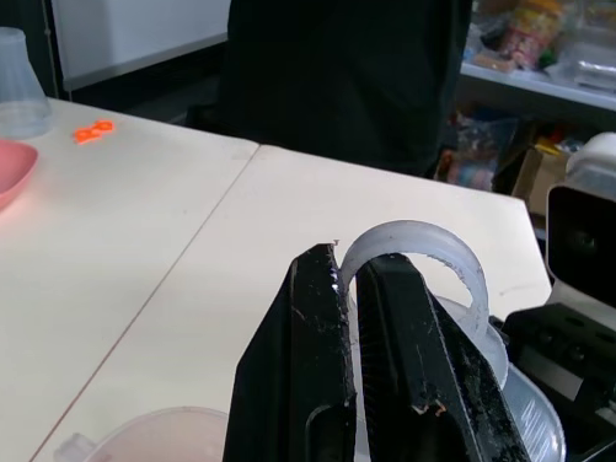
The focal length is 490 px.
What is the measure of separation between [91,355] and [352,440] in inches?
14.38

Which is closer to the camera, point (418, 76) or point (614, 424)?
point (614, 424)

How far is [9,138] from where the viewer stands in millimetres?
620

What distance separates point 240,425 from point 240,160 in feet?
2.114

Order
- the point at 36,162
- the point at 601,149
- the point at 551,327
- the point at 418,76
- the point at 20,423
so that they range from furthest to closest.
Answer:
1. the point at 418,76
2. the point at 36,162
3. the point at 20,423
4. the point at 551,327
5. the point at 601,149

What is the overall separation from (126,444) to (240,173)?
46.4cm

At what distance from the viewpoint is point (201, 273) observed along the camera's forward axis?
1.554 ft

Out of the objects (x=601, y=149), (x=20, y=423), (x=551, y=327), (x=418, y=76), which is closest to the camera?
(x=601, y=149)

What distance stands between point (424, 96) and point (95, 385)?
0.624 metres

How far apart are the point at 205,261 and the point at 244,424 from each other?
43.8cm

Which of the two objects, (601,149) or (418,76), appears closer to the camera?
(601,149)

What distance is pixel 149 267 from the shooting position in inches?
18.45

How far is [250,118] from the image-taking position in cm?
78.6

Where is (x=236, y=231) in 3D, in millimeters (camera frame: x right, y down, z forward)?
(-79, 1, 541)

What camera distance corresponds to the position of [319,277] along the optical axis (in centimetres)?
7.9

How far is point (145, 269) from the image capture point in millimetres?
465

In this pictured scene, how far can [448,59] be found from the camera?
2.448 ft

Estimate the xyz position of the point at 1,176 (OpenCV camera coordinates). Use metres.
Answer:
(-0.352, -0.063, 0.545)

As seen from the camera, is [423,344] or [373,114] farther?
[373,114]

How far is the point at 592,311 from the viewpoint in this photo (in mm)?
185

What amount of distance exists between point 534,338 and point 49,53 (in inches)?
41.71

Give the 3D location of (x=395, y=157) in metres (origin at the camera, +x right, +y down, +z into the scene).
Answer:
(0.144, -0.121, 0.801)

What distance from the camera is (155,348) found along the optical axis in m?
0.390
